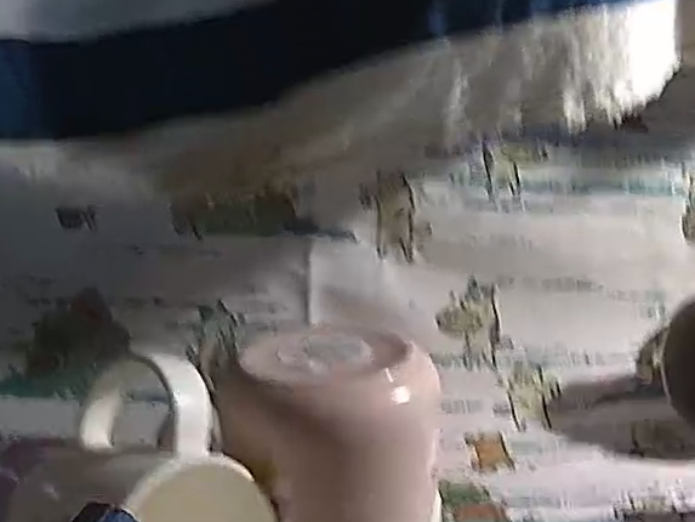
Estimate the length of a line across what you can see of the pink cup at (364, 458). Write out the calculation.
Real size ≈ 6.5 cm
Opposite edges: (268, 492), (441, 431)
Size in pixels = √((441 - 268)² + (492 - 431)²) = 183 px
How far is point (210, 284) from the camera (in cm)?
43.1
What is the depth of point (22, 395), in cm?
40.5
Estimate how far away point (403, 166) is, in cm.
43.8
